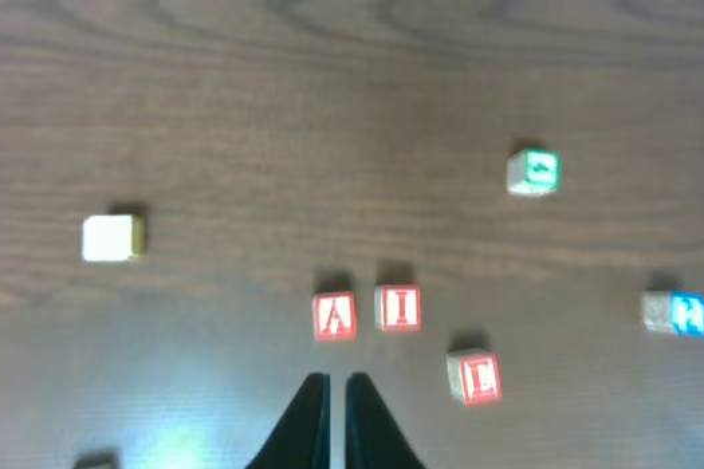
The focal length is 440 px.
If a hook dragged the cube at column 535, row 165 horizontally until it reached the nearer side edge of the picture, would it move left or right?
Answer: Right
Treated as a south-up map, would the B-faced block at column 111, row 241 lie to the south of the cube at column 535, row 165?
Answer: No
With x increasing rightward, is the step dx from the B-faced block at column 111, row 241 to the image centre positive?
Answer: Yes
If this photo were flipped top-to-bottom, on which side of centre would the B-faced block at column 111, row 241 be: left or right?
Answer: Left
